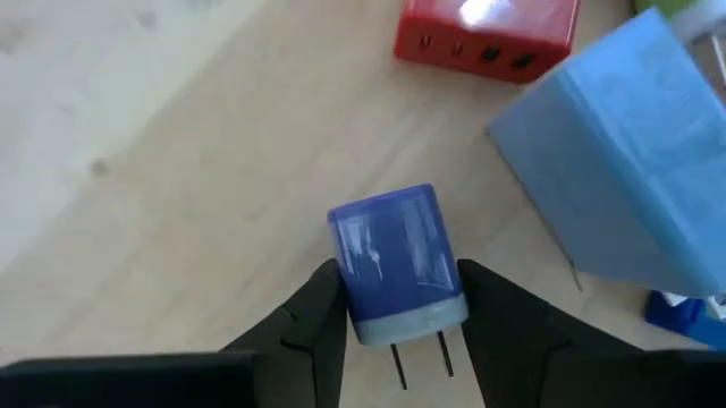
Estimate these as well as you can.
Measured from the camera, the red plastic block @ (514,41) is 9.5cm away.
